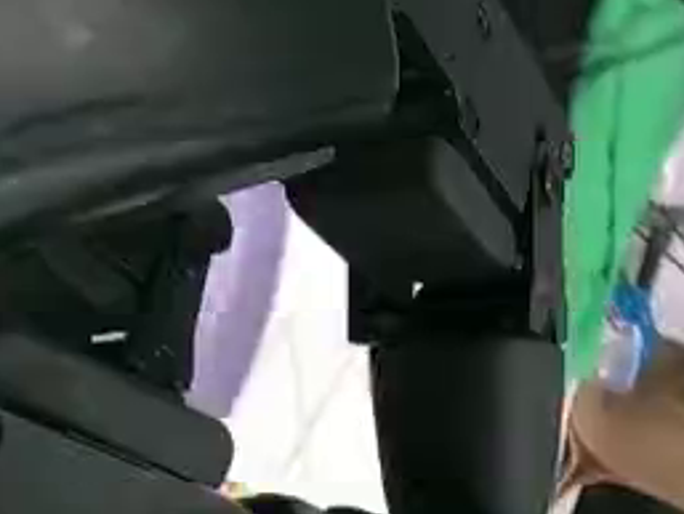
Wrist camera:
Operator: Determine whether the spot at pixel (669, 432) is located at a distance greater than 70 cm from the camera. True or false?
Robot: true
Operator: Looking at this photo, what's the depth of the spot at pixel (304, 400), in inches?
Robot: I'd estimate 24 in.
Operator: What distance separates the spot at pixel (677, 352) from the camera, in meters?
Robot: That's 1.45 m.
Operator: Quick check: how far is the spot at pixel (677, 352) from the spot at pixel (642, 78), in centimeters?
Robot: Roughly 61 cm.
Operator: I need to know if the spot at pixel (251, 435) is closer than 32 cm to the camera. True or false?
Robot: false
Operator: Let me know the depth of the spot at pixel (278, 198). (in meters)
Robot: Roughly 0.45 m.
